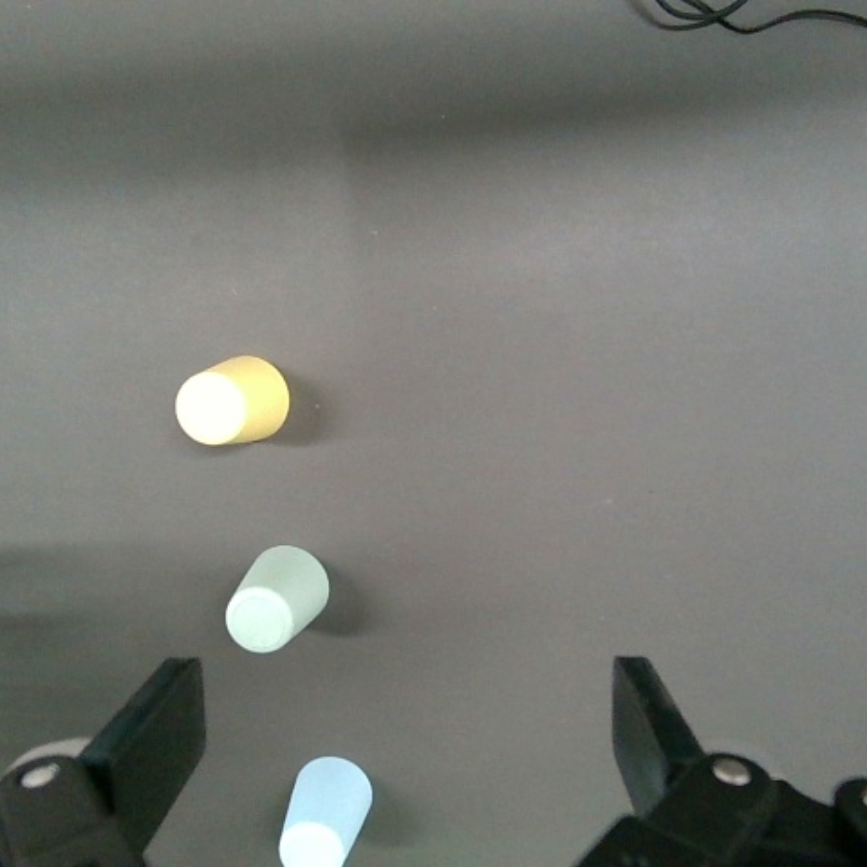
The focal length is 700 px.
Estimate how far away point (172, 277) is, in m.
0.612
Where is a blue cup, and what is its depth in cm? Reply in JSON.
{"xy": [326, 815], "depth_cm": 60.2}
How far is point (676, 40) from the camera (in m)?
0.555
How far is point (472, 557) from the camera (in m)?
0.631
